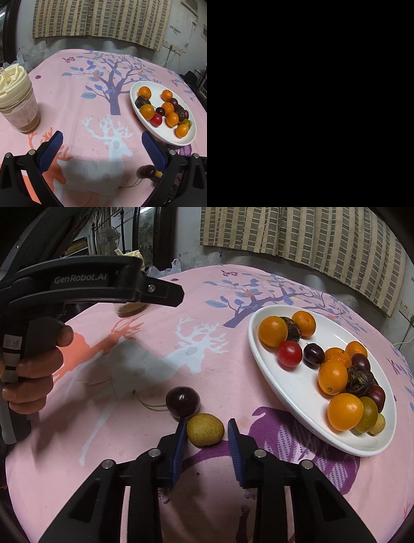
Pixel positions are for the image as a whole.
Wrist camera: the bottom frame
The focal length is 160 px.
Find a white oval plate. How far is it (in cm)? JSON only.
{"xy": [289, 385], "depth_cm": 15.2}
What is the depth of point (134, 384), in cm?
15.6
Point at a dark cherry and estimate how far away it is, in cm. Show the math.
Location: (183, 401)
Opposite edges: (167, 408), (199, 396)
Apparent span = sqrt((199 - 167)^2 + (408 - 396)^2) = 34 px
True span: about 2.8 cm
Depth = focal length * true span / apparent span = 160 * 2.8 / 34 = 13.2 cm
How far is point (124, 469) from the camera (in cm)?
6.9
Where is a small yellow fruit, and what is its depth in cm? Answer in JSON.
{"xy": [205, 428], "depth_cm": 11.0}
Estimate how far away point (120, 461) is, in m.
0.105
